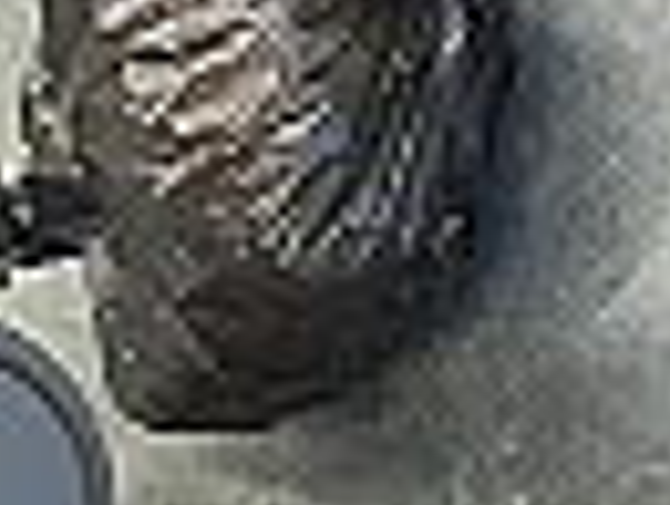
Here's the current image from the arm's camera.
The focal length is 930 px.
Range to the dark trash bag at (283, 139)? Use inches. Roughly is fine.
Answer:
Approximately 16 inches
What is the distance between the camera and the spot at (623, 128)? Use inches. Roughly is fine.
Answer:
Approximately 18 inches
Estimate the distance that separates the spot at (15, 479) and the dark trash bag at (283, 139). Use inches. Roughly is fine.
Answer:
Approximately 6 inches
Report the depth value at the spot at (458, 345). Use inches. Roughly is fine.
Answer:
Approximately 20 inches
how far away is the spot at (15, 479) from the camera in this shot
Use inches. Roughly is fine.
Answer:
Approximately 13 inches
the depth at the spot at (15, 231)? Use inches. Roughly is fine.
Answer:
Approximately 22 inches
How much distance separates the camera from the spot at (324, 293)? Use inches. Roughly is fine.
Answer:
Approximately 16 inches
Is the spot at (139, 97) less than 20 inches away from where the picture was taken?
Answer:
Yes
